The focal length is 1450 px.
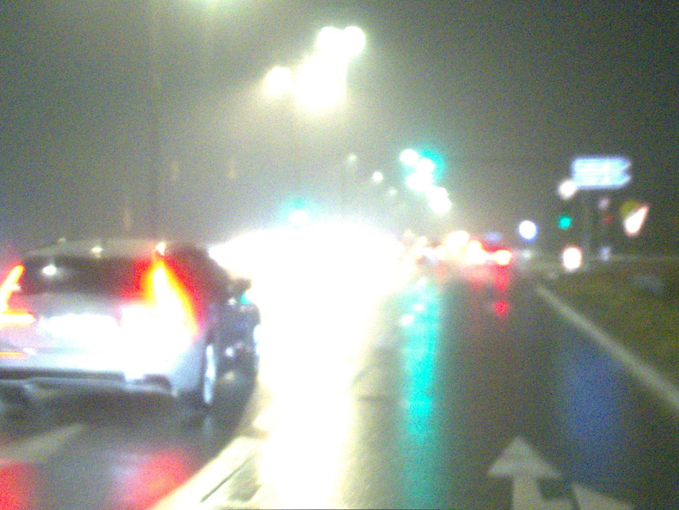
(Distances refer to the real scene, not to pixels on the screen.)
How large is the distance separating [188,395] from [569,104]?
58.7 metres

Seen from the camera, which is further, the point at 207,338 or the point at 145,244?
the point at 145,244

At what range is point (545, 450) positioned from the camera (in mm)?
10973

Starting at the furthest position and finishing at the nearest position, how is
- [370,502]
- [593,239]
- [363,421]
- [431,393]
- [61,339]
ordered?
[593,239] > [431,393] > [363,421] > [61,339] > [370,502]

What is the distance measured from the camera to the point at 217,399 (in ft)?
38.3

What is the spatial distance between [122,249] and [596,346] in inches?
2296

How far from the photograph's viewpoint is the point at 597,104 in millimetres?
68115

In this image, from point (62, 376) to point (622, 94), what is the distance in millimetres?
59451

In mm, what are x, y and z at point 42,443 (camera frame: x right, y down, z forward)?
(-2181, 1372, 10649)

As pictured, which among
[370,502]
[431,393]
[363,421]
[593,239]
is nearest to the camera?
[370,502]

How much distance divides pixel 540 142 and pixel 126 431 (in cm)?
5903

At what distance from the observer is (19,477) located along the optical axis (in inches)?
357

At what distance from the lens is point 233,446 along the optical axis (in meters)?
10.8

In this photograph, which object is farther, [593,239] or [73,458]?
[593,239]

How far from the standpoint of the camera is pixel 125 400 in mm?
11029

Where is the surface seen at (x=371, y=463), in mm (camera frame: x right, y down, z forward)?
(221, 1434, 10079)

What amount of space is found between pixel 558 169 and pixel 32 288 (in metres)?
59.0

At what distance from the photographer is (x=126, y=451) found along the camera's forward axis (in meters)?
10.5

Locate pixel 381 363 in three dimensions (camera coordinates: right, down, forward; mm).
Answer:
(542, 1377, 18580)

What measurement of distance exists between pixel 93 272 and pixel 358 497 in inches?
134

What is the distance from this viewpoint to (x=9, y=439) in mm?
10781

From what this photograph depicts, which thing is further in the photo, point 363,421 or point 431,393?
point 431,393

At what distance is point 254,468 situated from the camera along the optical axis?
31.5 feet
